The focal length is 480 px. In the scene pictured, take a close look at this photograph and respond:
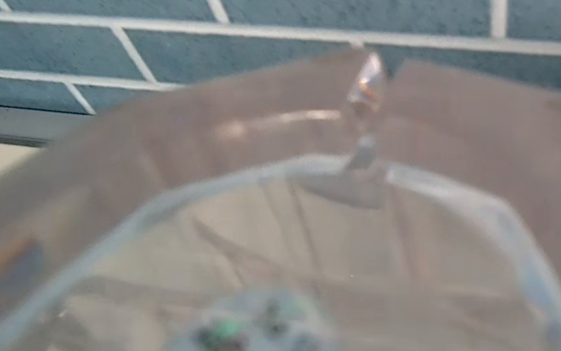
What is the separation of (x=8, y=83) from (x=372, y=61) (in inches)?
9.24

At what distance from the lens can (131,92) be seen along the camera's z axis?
309 millimetres

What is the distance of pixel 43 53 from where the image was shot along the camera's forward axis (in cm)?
31.1

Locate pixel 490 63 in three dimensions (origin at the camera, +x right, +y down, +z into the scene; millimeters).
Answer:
(88, -44, 187)

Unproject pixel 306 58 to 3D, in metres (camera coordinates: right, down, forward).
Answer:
(0.013, -0.051, 0.230)

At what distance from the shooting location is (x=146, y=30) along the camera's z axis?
10.31 inches

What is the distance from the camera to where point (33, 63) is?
32.2 cm

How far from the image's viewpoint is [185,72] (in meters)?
0.275

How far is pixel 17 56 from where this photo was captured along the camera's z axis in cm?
32.2

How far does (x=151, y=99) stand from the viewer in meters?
0.280

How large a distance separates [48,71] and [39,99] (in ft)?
0.109

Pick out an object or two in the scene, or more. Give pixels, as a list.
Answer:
- clear glass (549,163)

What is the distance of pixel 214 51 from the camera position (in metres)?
0.253
